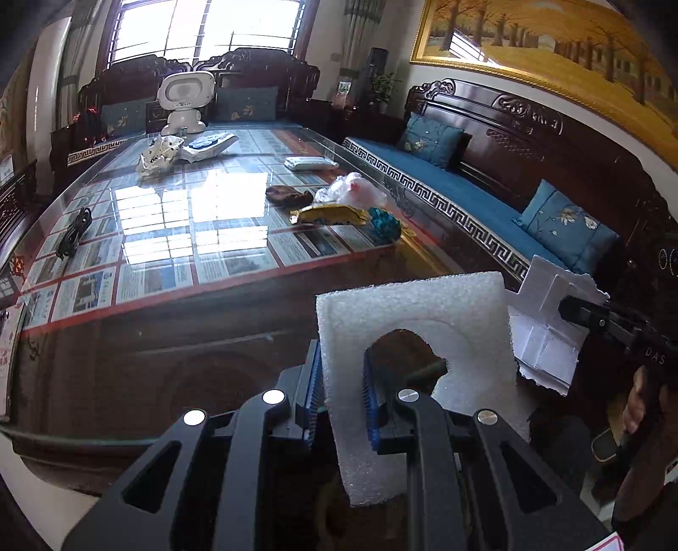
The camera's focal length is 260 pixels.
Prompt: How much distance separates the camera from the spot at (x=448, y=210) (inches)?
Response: Around 38.9 inches.

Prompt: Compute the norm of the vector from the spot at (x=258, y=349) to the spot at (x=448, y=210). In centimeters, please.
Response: Looks like 99.6 centimeters.

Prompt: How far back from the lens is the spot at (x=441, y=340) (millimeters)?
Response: The camera is 94 millimeters from the spot at (x=441, y=340).

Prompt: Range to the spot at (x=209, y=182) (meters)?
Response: 0.464 meters.

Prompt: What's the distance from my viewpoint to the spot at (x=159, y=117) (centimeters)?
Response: It's roughly 113.1 centimeters from the lens.

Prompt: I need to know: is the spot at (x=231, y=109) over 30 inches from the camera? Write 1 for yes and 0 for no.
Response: 1

